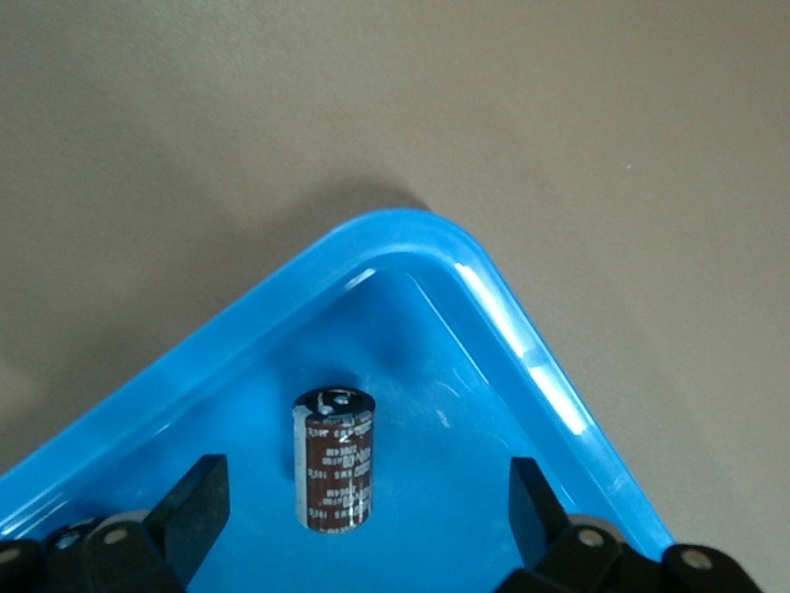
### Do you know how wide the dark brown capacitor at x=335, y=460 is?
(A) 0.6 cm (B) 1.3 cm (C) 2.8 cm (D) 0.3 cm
(C) 2.8 cm

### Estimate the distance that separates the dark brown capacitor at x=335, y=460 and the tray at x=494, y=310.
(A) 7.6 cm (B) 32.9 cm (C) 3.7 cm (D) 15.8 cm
(A) 7.6 cm

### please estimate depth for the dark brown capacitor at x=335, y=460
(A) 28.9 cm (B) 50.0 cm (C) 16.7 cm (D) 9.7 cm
(C) 16.7 cm

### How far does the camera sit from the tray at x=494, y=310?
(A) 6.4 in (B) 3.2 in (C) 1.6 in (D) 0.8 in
(A) 6.4 in

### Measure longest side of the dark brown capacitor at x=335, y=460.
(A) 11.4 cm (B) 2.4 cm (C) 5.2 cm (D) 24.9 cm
(C) 5.2 cm

